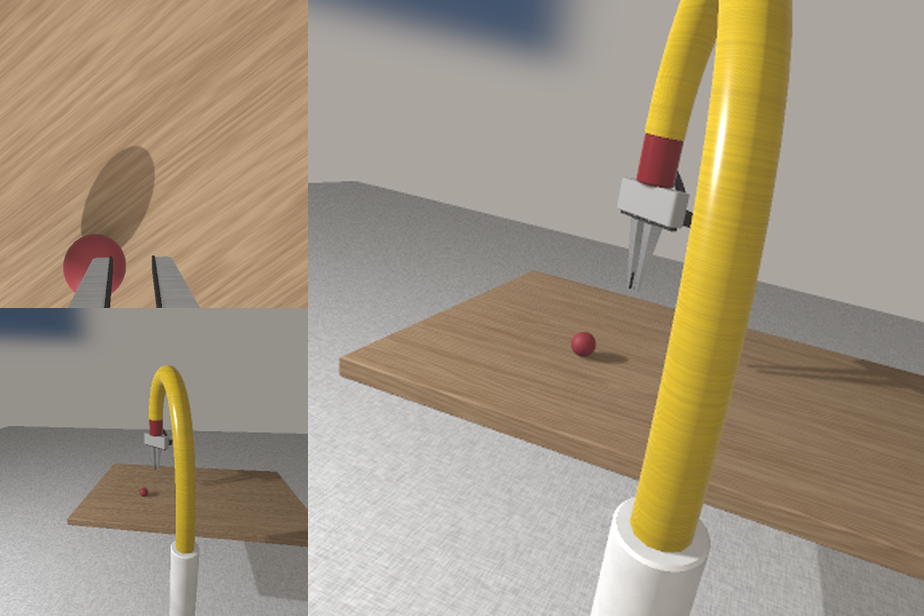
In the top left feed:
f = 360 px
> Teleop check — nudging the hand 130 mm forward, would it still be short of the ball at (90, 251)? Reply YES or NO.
NO
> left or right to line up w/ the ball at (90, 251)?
Left, I think.
